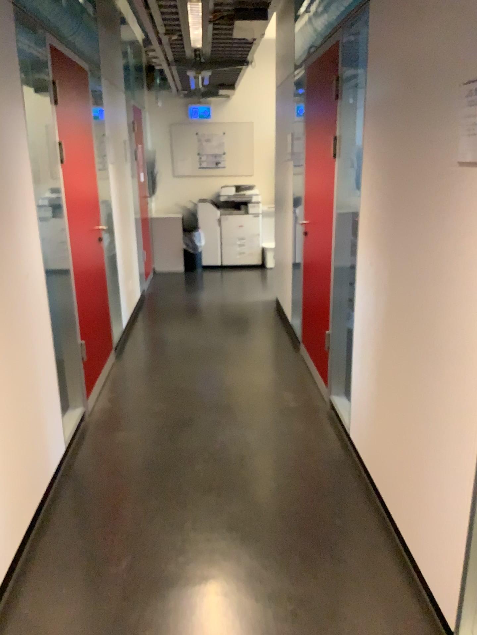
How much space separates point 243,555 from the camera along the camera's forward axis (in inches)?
83.2

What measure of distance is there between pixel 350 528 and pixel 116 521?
1.01 metres

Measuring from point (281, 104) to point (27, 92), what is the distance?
2.75 m

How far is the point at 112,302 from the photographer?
4129 millimetres

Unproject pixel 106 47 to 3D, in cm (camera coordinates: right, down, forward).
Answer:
(-109, -220, 445)

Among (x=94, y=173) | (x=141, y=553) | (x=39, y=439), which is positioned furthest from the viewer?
(x=94, y=173)

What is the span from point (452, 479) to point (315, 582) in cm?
72

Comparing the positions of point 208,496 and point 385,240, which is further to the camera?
point 208,496

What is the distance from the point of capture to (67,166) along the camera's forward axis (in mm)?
3027

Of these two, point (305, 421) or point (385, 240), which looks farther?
point (305, 421)

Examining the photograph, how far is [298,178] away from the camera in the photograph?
459 cm

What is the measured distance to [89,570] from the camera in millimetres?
2049

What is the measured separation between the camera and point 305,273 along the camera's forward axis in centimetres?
364

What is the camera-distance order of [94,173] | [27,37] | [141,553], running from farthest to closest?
[94,173] > [27,37] > [141,553]

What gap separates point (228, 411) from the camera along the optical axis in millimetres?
3324

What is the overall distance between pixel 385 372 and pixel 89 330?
2.02m

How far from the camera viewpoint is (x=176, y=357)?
13.9 feet

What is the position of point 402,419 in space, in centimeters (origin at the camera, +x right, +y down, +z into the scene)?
(63, 42, 205)

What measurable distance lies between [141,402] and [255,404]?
74cm

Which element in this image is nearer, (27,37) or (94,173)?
(27,37)

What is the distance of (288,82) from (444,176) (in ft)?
10.6

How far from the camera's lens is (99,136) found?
3934 mm

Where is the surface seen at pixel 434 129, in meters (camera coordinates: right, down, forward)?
(0.61, -0.56, 1.66)
